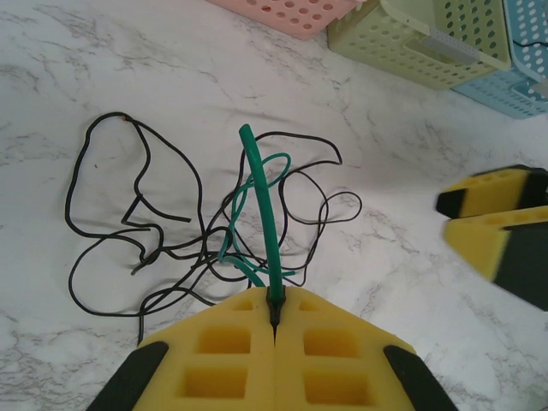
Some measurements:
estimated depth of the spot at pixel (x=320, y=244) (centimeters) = 31.2
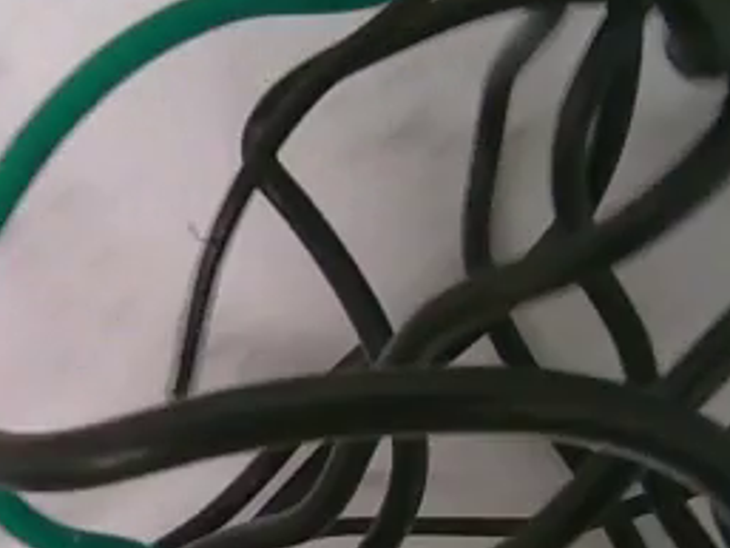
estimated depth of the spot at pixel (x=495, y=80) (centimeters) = 11.6
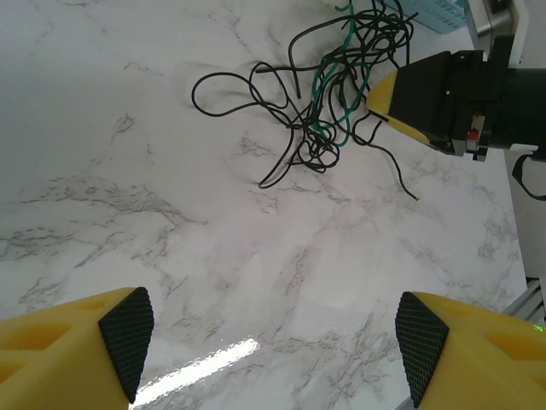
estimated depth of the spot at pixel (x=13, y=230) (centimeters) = 15.9
